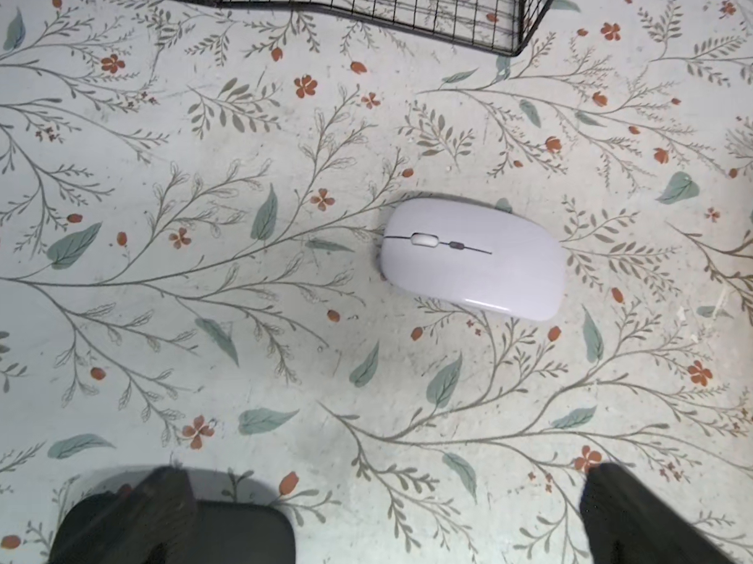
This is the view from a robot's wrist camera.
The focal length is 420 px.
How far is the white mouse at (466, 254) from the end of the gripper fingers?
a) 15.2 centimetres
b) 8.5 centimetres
a
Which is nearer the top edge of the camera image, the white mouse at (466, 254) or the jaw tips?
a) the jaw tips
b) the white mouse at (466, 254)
b
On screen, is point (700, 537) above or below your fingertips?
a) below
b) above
a
